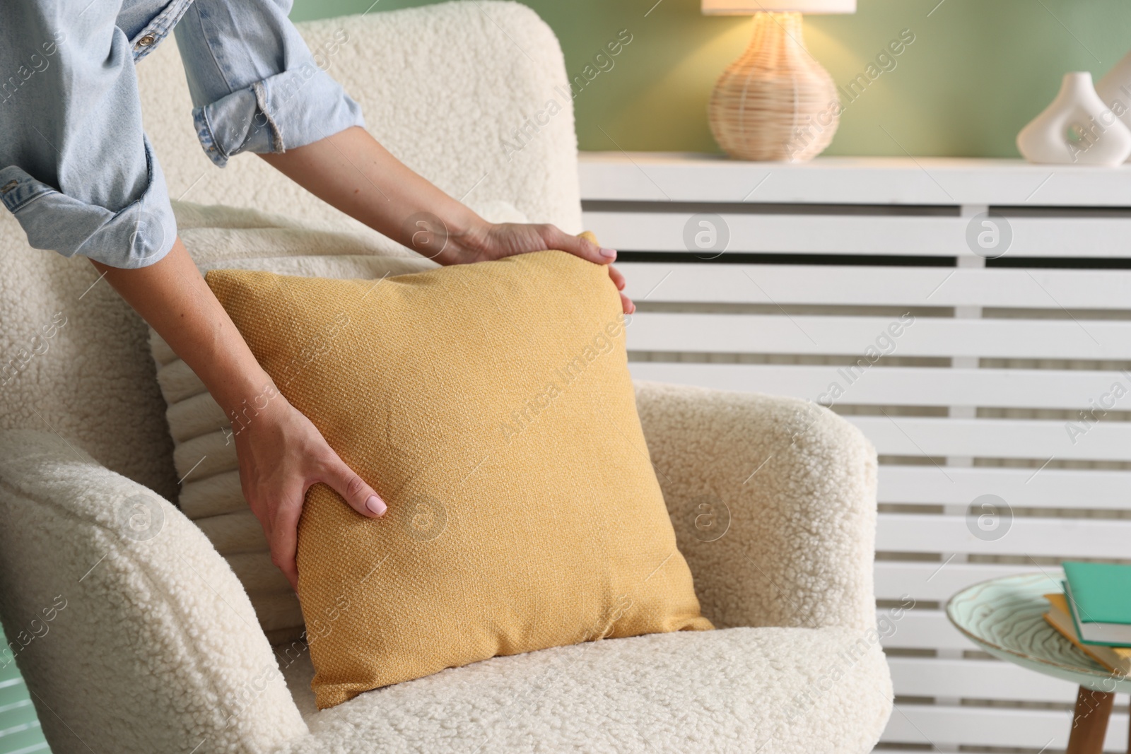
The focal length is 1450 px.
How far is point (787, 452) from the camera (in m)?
1.564
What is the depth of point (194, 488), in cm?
148.8
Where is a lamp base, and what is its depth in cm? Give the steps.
Pixel: (775, 96)
Edge pixels: (768, 160), (784, 13)
Size in the image = sqrt((784 - 768)**2 + (160 - 13)**2) = 148 px
True size ~ 22.1 cm
Distance = focal length * true size / size in the image = 1450 * 22.1 / 148 = 216.5 cm
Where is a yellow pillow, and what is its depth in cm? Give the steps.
Pixel: (469, 465)
Edge pixels: (363, 282), (567, 641)
Size in the image = sqrt((567 - 363)**2 + (641 - 282)**2) = 413 px
True size ~ 40.0 cm
Distance = focal length * true size / size in the image = 1450 * 40.0 / 413 = 140.4 cm
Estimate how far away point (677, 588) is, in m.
1.492
